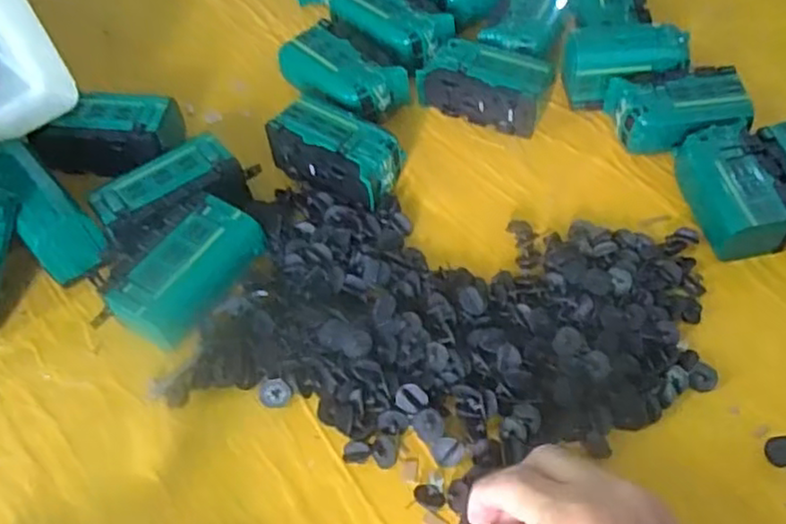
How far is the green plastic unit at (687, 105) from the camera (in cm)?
51.2
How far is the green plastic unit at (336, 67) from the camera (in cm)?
53.8
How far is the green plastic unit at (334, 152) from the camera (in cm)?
49.4
